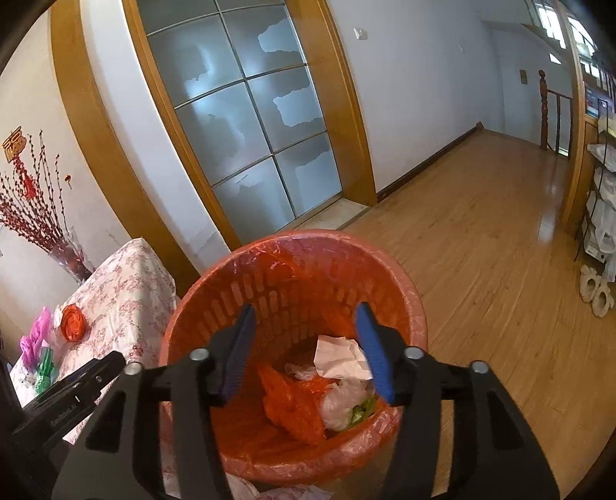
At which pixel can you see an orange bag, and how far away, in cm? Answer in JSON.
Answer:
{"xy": [293, 404], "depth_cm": 31.5}

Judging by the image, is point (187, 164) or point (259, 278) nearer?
point (259, 278)

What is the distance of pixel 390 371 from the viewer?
71mm

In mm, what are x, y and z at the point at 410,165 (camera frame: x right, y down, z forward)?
(877, -724, 1769)

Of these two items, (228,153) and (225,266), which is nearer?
(225,266)

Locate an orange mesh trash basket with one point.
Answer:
[397,308]

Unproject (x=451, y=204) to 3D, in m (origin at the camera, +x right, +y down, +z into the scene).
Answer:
(1.045, -0.341, 1.449)

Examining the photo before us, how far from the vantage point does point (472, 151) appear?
78.86 inches

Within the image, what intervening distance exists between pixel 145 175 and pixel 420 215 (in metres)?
1.580

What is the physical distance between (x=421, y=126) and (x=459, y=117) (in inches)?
38.95

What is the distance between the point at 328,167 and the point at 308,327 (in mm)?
1488

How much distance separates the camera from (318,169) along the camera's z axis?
163.9cm

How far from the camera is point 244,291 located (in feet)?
1.104

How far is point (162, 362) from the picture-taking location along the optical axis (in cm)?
20.6

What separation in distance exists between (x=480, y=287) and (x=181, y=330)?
3.959ft

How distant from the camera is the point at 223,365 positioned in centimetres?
7.1

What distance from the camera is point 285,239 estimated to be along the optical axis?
30.9 cm

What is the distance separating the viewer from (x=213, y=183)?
4.143 feet

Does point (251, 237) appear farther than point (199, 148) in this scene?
Yes
